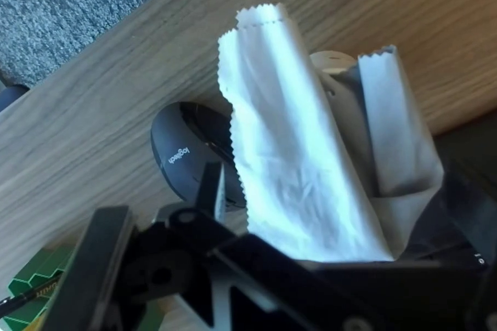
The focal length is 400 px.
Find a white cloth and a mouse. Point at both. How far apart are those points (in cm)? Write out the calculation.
White cloth: at (339, 168), depth ≈ 17.3 cm
Mouse: at (190, 129), depth ≈ 29.6 cm
Gap across the image ≈ 8.8 cm
Depth gap = 29.6 - 17.3 = 12.3 cm
Distance = √(gap across the image² + depth gap²) = √(8.8² + 12.3²) = 15.1 cm
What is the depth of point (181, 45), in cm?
30.8
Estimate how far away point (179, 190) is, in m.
0.314
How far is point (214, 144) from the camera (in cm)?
29.4
